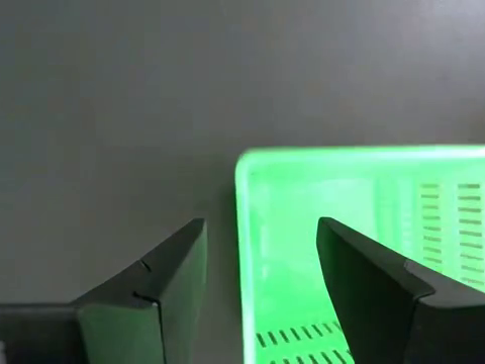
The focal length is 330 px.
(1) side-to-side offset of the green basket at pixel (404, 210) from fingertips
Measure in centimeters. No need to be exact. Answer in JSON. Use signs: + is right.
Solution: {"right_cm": 10}
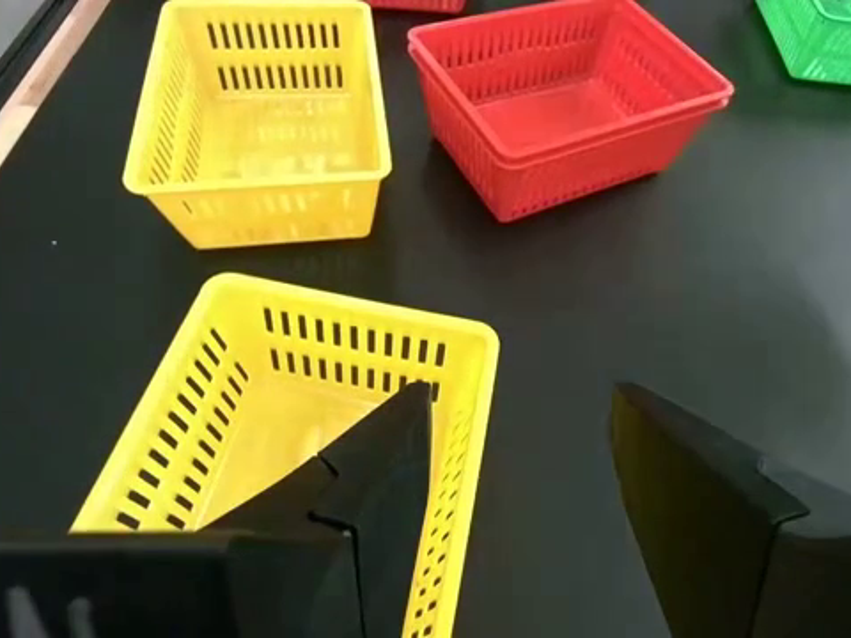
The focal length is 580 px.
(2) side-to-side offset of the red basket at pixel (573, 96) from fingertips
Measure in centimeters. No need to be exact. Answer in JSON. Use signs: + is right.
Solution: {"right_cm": 5}
